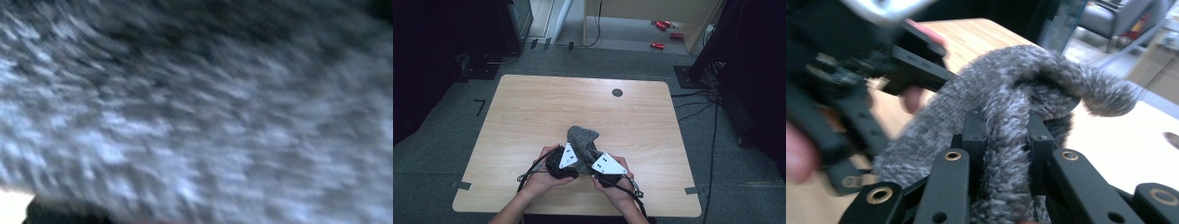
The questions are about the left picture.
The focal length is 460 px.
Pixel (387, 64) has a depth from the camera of 68 mm.
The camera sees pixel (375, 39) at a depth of 68 mm.
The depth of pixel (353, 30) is 69 mm.
